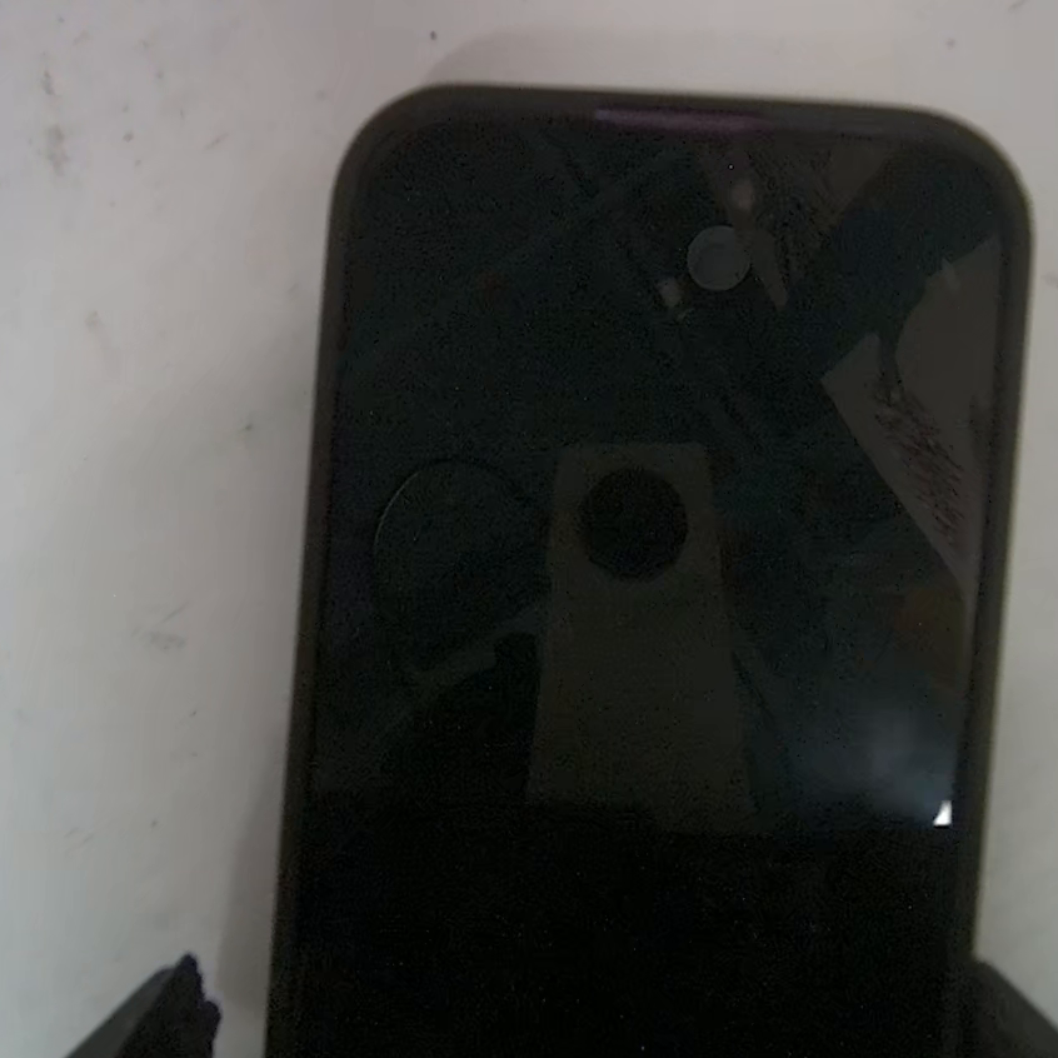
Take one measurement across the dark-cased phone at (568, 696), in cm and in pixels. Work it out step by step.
Real span ≈ 7.6 cm
Opposite edges: (297, 676), (989, 729)
Span in pixels = √((989 − 297)² + (729 − 676)²) = 694 px
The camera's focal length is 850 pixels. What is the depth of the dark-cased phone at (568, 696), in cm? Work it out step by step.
Depth = focal length × real span ÷ span in pixels = 850 × 7.6 ÷ 694 = 9.3 cm
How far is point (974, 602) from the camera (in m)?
0.091
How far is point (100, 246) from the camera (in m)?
0.105
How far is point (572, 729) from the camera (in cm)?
9.3
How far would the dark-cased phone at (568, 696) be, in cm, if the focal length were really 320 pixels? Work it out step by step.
Depth = focal length × real span ÷ span in pixels = 320 × 7.6 ÷ 694 = 3.5 cm
